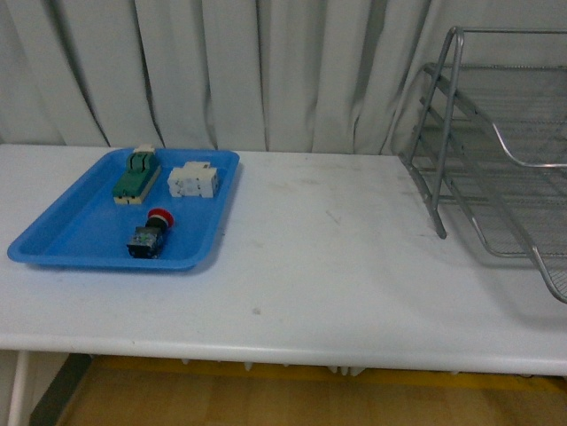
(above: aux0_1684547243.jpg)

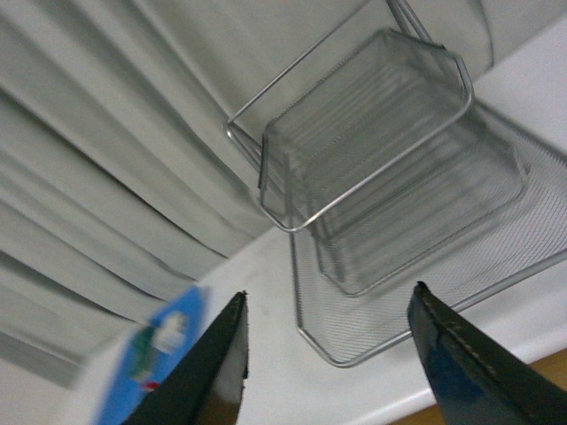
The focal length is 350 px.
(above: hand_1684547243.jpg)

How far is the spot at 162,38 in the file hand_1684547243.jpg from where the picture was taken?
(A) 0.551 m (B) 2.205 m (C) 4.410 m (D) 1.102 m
(A)
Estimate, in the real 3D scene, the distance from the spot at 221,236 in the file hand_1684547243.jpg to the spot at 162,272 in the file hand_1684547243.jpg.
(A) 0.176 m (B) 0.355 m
(A)
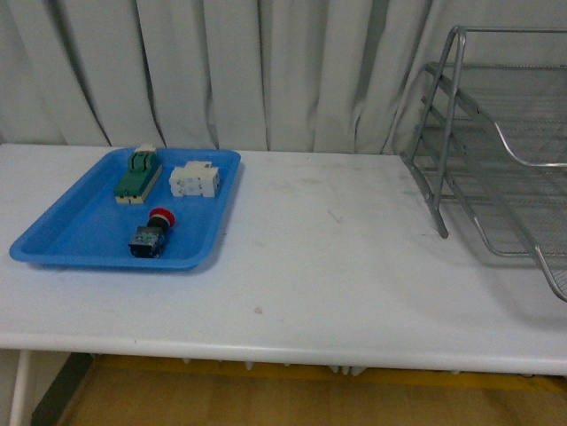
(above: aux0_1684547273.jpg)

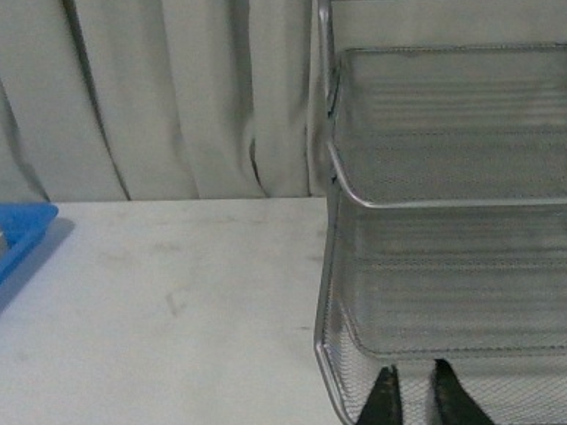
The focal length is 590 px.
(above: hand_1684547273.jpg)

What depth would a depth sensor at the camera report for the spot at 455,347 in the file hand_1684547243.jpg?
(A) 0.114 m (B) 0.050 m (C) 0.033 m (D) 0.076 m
(D)
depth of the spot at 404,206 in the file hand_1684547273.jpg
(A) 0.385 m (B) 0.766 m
(A)
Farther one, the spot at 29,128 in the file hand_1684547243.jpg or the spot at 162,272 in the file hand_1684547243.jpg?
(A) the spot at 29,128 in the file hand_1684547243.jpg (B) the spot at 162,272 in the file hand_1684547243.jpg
(B)
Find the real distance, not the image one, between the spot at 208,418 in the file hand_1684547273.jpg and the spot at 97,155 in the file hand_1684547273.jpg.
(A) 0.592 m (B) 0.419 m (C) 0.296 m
(B)
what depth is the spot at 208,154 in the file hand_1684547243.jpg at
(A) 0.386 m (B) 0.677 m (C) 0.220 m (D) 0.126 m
(B)
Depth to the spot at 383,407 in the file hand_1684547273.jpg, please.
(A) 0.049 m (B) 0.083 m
(B)
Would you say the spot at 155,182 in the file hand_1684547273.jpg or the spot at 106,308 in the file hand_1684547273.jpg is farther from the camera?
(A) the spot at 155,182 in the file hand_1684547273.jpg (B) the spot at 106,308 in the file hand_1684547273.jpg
(A)
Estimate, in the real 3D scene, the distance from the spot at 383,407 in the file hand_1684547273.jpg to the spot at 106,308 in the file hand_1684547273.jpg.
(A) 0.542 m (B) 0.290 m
(A)
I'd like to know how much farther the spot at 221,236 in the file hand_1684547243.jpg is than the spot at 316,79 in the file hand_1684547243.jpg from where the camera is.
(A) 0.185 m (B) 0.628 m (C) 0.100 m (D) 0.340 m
(A)
